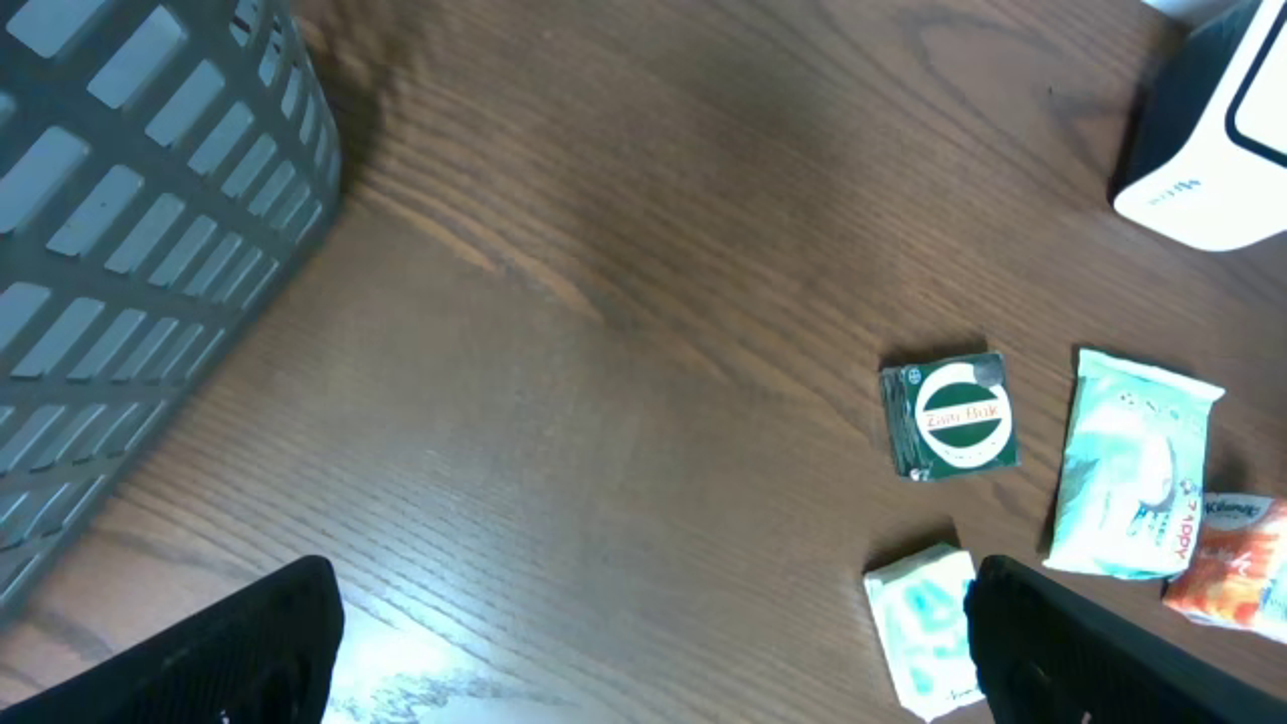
Looking from the camera, on which side of the orange packet located at (1231, 586) would you find the green packet located at (950, 413), right or left?
Answer: Left.
Stitching this image onto the left end of a panorama, would the orange packet located at (1231, 586) sit nearer the stitch line than the far edge?
Answer: Yes.
Suppose the grey slatted basket located at (171, 139) gets bumped rightward in the photo. Does that move it toward the centre?
Answer: Yes.
